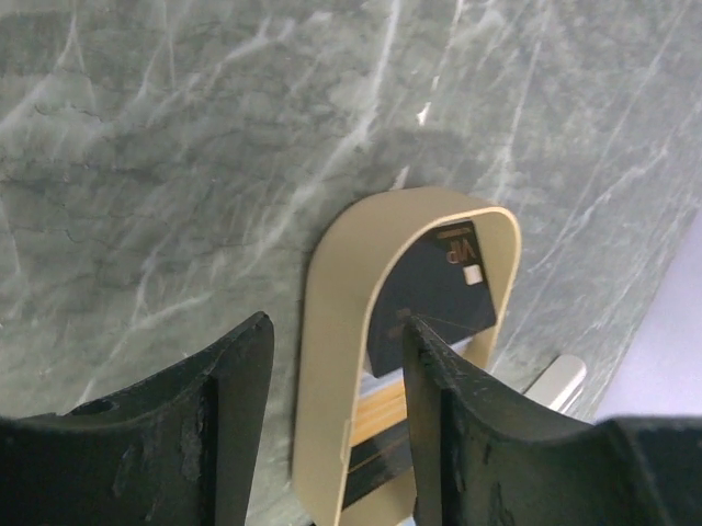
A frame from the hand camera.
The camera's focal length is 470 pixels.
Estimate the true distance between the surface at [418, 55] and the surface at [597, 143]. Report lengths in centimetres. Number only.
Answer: 20.9
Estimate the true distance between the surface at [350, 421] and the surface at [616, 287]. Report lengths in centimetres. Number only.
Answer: 43.7
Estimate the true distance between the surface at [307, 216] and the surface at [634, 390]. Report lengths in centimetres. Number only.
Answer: 73.4
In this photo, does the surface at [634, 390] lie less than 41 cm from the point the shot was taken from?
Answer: No.
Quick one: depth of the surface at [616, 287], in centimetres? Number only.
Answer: 51.3
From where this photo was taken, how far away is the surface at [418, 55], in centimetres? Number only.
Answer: 19.6
